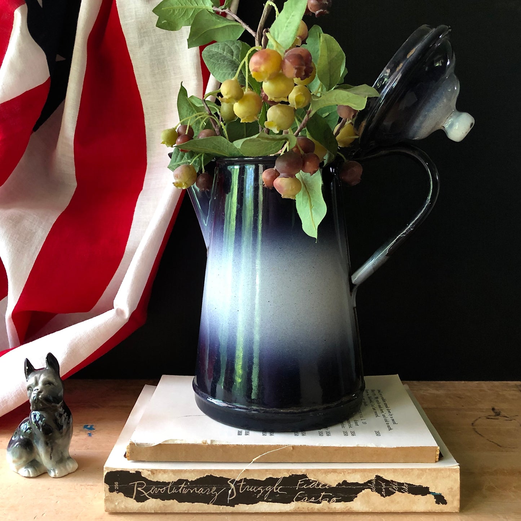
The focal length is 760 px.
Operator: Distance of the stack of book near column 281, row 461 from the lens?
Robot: 45.9 centimeters
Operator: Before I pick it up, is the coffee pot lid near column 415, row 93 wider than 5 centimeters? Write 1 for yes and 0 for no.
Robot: 1
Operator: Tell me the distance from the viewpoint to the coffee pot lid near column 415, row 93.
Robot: 46.4 centimeters
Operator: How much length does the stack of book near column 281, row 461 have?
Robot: 21.0 centimeters
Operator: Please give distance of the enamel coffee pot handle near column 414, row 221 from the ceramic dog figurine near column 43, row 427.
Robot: 26.7 centimeters
